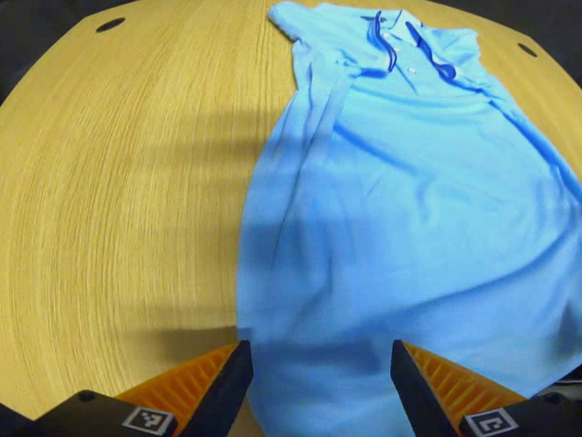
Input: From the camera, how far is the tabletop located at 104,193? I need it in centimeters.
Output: 21.2 centimeters
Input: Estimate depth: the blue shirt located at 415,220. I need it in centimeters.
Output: 21.0 centimeters
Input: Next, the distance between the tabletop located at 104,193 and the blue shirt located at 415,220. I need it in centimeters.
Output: 25.6 centimeters
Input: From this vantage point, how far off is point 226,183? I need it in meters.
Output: 0.219 meters
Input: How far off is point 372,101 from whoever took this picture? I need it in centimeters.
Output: 25.8 centimeters
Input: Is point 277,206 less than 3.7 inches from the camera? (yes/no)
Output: No
